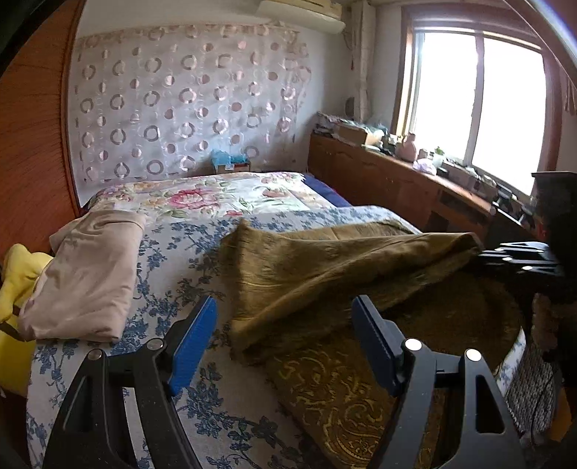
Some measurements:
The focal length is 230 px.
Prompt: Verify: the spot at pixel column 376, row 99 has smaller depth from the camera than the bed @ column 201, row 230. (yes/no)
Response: no

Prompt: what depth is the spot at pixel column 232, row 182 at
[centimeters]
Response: It's about 129.1 cm away.

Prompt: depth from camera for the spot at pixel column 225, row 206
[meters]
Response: Looks like 1.012 m.

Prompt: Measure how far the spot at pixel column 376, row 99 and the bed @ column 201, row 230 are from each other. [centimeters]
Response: I get 212.6 cm.

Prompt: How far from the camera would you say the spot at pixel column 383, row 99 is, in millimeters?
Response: Somewhere near 1698 mm.

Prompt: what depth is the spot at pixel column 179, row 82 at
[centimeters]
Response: The depth is 136.9 cm.

